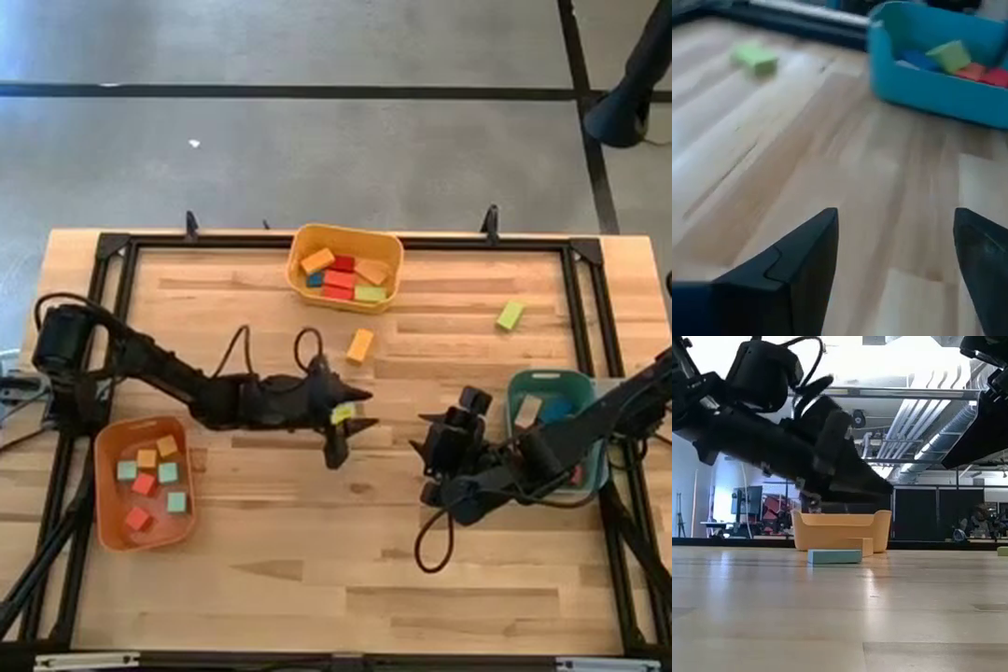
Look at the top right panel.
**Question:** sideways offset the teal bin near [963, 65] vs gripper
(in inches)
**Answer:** Something like 4.0 inches to the right.

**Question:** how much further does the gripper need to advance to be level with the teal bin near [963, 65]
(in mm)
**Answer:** Estimated 296 millimeters.

